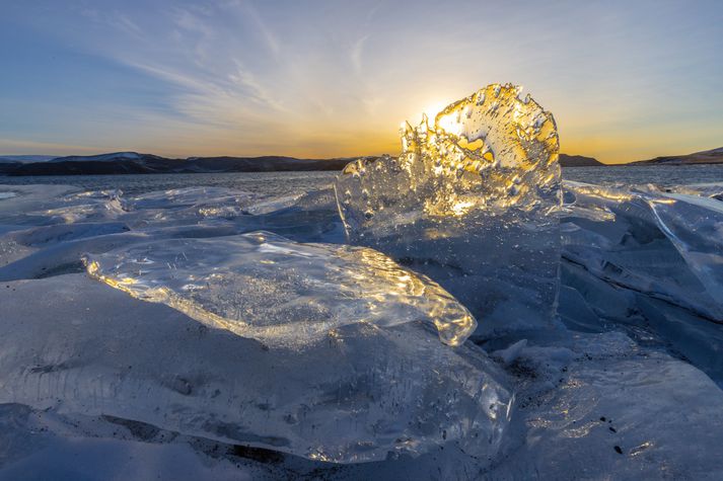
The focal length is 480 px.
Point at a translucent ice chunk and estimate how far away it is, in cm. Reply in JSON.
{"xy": [281, 287], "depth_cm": 61.5}
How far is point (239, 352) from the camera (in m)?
0.570
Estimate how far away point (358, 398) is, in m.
0.542
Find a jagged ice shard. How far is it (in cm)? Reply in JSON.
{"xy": [468, 207], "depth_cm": 100.8}
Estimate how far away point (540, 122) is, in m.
0.988
